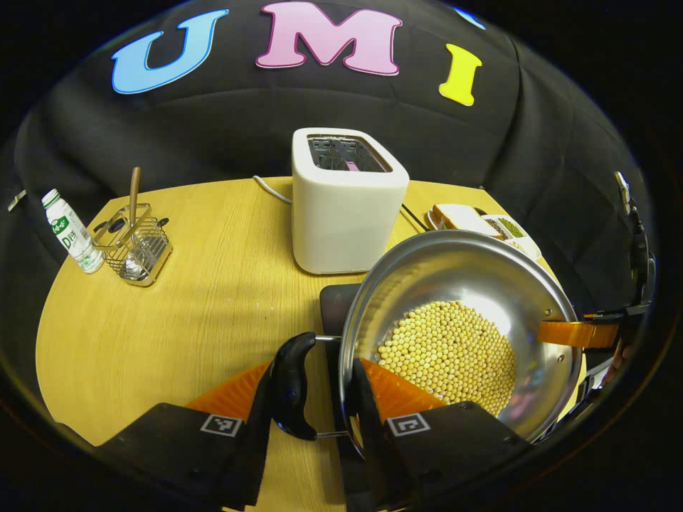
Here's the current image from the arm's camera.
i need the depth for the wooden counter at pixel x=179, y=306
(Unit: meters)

I'd estimate 0.253 meters.

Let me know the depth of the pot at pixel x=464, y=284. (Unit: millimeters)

About 227 millimeters from the camera.

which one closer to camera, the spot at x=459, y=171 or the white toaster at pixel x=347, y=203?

The white toaster at pixel x=347, y=203 is the nearer one.

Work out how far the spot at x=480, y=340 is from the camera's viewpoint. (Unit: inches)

7.8 inches, roughly.

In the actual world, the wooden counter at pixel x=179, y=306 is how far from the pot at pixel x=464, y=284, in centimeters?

They're about 36.1 centimeters apart.

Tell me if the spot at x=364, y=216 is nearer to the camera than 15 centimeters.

No

